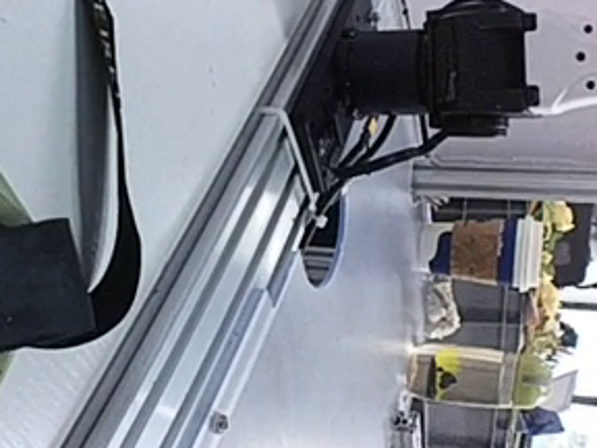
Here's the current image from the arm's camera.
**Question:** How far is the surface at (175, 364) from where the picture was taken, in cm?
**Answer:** approximately 32.5 centimeters

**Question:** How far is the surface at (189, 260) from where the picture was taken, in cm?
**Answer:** approximately 34.6 centimeters

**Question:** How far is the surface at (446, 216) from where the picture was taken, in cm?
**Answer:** approximately 85.8 centimeters

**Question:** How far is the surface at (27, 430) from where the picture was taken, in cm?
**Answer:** approximately 24.7 centimeters

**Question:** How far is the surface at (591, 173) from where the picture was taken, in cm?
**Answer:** approximately 73.2 centimeters

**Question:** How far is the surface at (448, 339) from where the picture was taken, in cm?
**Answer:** approximately 98.5 centimeters

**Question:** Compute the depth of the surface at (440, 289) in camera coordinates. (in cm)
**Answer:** approximately 93.1 centimeters

